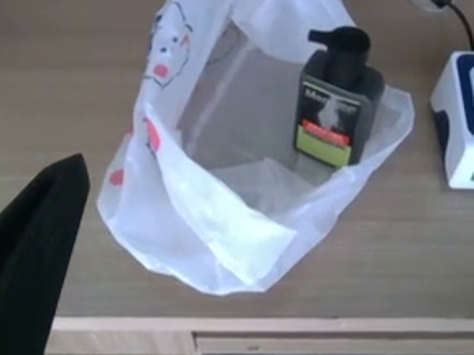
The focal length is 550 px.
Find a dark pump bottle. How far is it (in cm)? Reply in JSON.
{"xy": [341, 84], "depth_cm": 41.7}
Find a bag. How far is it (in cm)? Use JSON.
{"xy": [221, 206], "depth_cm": 36.9}
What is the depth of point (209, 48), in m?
0.46
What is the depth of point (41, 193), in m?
0.11
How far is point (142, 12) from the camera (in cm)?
61.8
